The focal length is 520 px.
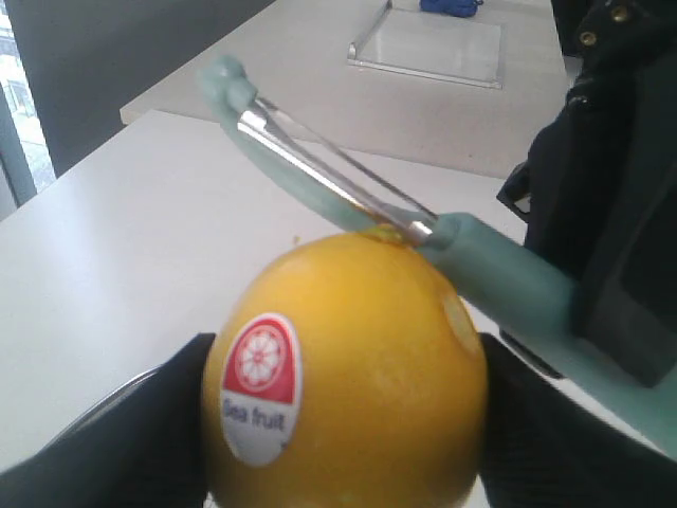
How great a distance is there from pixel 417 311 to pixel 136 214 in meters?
0.436

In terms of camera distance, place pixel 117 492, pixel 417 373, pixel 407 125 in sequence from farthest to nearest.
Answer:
pixel 407 125
pixel 417 373
pixel 117 492

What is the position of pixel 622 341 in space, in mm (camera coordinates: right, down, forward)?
(65, 25, 119)

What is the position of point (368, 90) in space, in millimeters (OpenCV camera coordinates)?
(45, -198, 736)

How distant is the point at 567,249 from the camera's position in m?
0.149

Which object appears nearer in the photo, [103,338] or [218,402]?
[218,402]

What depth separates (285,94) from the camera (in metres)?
0.715

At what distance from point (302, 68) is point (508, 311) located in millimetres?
725

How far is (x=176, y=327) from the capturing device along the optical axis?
0.372 m

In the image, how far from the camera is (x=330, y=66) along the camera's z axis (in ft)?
2.643

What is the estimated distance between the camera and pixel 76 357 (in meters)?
0.350

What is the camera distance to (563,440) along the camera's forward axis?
0.244ft

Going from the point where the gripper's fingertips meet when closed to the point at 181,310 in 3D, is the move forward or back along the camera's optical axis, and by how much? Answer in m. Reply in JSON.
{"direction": "forward", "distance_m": 0.265}

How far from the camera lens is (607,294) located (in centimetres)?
11.8

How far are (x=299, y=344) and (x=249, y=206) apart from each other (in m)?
0.415

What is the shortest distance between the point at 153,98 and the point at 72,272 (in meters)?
0.345

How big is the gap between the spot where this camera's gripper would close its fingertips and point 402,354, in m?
0.037

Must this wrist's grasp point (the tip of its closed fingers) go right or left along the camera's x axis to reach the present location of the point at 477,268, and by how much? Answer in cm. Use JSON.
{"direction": "right", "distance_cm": 3.2}

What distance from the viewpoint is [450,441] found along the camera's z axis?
86 millimetres

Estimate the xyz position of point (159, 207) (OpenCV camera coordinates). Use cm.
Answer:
(-16.5, -2.1, 48.6)

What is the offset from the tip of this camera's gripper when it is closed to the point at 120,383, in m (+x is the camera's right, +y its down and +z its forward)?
(-0.140, 0.066, 0.216)

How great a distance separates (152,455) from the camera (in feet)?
0.248

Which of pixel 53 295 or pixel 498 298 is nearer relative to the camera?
pixel 498 298

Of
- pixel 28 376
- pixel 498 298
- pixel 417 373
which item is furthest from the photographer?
pixel 28 376

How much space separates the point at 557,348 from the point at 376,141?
0.512 meters

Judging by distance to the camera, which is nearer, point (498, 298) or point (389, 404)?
point (389, 404)
